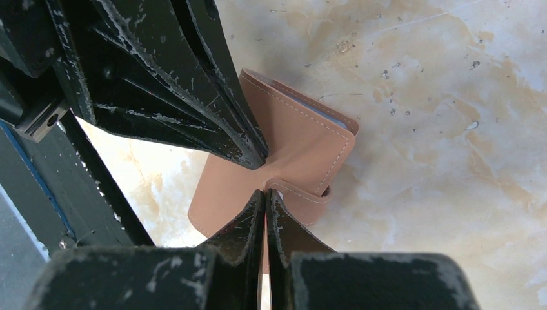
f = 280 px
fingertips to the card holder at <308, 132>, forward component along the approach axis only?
Around 21 mm

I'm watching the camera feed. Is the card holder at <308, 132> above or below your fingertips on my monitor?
Above

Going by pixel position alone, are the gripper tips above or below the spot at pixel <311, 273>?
Above

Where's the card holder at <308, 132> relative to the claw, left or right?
Right

